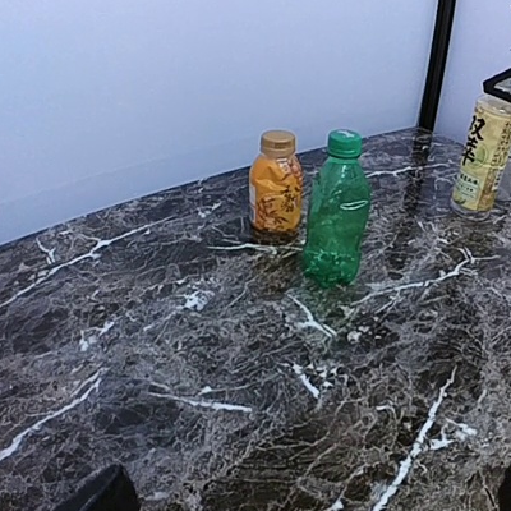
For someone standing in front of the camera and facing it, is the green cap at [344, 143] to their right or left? left
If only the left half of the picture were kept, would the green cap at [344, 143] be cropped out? yes
